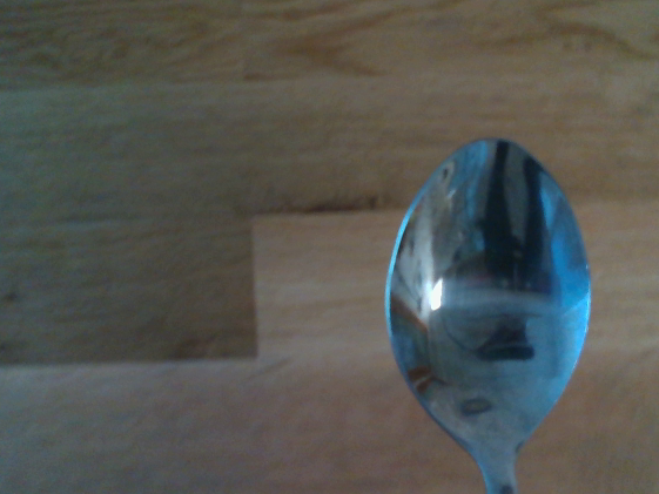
> Tell me how far into the scene pixel (233, 72) sits, measured from the camera. Give it in meters.
0.234 meters
> What's the depth to pixel (327, 169) in meters?
0.228 meters
> Depth to pixel (300, 256), please. Give it in meters.
0.224 meters
> Does pixel (330, 92) fall at a range of less than 0.1 meters from the camera? (Y/N)
N
